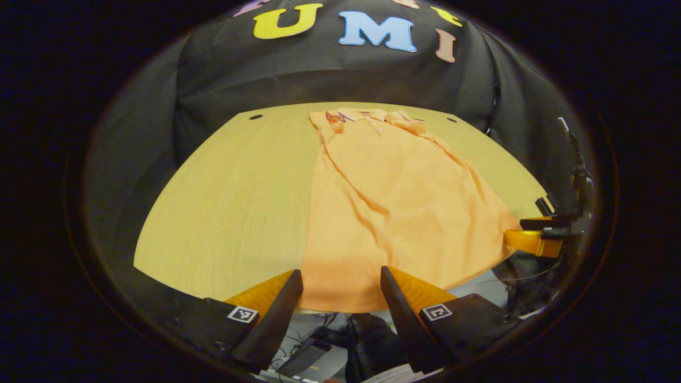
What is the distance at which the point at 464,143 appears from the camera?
0.426 metres

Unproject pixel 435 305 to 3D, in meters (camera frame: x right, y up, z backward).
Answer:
(0.057, -0.075, -0.070)

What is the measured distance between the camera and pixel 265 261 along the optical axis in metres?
0.172

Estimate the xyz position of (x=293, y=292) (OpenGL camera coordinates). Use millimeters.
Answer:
(-38, -88, -111)

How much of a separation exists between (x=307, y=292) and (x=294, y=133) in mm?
411

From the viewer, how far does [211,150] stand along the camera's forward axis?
0.363 meters

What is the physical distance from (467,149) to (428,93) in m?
0.517

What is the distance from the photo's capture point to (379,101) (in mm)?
699

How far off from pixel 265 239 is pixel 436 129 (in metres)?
0.620

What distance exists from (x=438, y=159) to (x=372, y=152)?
15.3cm

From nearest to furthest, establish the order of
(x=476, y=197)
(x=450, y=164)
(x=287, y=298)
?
(x=287, y=298)
(x=476, y=197)
(x=450, y=164)

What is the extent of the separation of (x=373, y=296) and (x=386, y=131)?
428mm

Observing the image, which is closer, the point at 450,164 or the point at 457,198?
the point at 457,198

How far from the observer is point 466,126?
0.598 metres

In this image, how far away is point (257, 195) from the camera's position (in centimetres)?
24.9

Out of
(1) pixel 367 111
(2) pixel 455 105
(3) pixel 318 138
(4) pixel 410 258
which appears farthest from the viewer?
(2) pixel 455 105

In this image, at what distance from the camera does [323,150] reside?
0.341 meters

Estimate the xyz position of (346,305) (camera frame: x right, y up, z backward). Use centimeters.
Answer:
(0.5, -12.8, -14.1)

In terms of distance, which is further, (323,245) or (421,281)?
(323,245)

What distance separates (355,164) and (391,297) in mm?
256

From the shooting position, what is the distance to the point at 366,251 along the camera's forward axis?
0.187 metres

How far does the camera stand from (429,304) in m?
0.073

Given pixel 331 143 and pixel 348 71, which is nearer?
pixel 331 143
